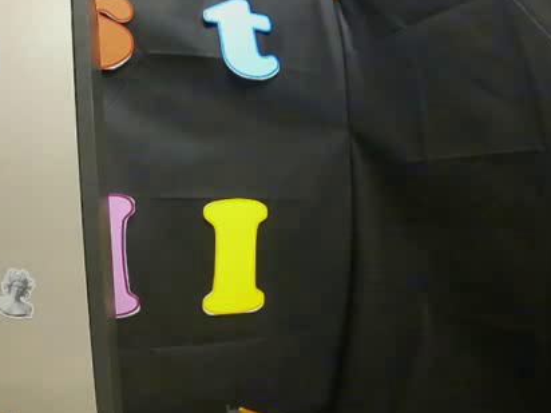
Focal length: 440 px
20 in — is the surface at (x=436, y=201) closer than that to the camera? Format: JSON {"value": false}
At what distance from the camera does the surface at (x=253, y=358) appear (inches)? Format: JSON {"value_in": 37.3}
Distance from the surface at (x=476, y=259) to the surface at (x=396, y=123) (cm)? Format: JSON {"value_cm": 37.0}
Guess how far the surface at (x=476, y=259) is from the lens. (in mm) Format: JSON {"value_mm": 737}
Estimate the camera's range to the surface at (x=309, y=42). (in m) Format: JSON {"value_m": 1.032}
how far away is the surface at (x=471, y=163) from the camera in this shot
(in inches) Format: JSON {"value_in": 29.6}
